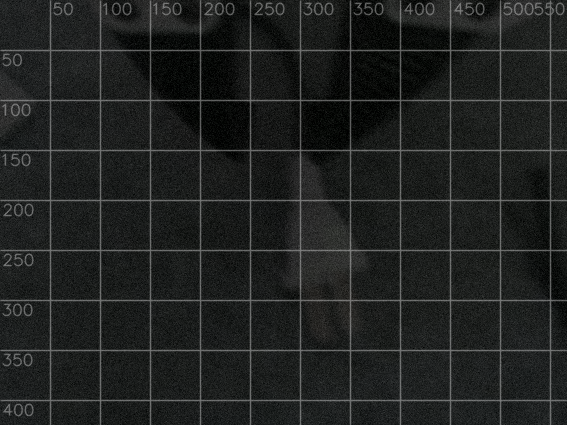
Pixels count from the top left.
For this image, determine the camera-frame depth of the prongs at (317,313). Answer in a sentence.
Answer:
The prongs at (317,313) sit 11.4 cm from the camera.
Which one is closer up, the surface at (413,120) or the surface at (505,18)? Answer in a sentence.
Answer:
Between the surface at (505,18) and the surface at (413,120), the nearer to the camera turns out to be the surface at (505,18).
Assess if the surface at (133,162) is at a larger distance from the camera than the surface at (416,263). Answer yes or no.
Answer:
Yes.
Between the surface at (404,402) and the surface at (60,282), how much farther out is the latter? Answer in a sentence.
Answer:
The surface at (60,282) is more remote from the camera than the surface at (404,402) by 2.2 cm.
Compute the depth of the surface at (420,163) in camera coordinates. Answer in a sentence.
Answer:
The surface at (420,163) appears at a camera distance of 12.7 cm.
